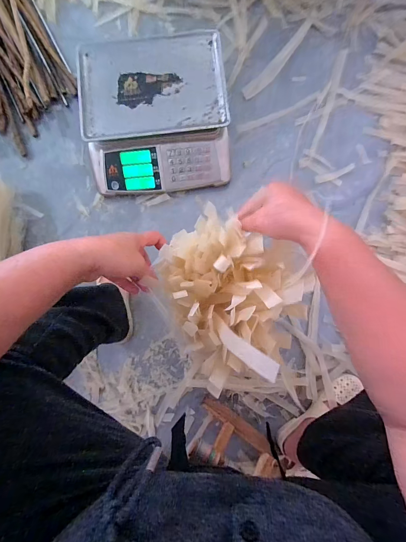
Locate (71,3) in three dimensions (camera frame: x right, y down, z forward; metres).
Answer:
(-0.365, -0.742, 0.728)

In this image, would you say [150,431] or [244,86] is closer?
[150,431]

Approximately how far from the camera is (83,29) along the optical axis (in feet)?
2.37

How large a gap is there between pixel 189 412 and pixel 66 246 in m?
0.54

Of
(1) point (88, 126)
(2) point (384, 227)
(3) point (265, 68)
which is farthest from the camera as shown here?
(3) point (265, 68)

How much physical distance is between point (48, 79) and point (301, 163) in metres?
0.72

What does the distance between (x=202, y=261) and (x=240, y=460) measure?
0.54 m

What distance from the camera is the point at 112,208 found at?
2.277 feet

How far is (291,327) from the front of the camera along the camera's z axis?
66.5 cm

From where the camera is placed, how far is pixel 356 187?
69.2cm

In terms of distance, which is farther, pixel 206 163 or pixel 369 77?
pixel 369 77

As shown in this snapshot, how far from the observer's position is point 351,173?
69.5 centimetres

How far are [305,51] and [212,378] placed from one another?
0.88m

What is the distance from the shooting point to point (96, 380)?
0.65m

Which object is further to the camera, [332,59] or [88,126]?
[332,59]

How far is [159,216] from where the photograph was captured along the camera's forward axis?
2.330ft

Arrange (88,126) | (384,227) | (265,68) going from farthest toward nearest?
(265,68), (384,227), (88,126)

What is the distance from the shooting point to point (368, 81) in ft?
2.42

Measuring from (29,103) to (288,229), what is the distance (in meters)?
0.76

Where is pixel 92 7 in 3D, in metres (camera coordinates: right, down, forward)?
(-0.308, -0.732, 0.729)

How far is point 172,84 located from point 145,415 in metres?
0.79

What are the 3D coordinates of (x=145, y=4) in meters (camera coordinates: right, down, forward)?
(-0.162, -0.754, 0.744)

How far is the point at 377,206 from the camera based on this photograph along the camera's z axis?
2.213 ft
